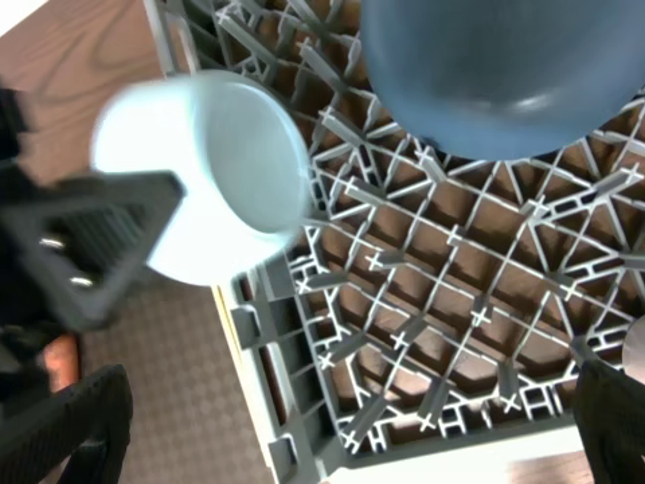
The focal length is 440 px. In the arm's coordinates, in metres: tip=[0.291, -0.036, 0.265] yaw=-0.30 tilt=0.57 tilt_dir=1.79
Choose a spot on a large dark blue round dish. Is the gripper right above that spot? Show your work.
Large dark blue round dish: at (503, 74)
Where the gripper would land: (460, 301)
Error right in the image: about 0.034 m
Error up in the image: about 0.141 m
Image right, in the arm's axes = (cos(yaw), sin(yaw)) = (cos(-0.30), sin(-0.30)) = (0.955, -0.296)
Image up, in the arm's axes = (-sin(yaw), cos(yaw)) = (0.296, 0.955)
Move = error right * image right + error up * image up = 0.034 * (0.955, -0.296) + 0.141 * (0.296, 0.955) = (0.074, 0.125) m
New position = tip + move = (0.291, -0.036) + (0.074, 0.125) = (0.365, 0.089) m
Length of the move = sqrt(0.074^2 + 0.125^2) = 0.145 m
Lined up (within 0.02 m)? 0.145 >= 0.02, so no
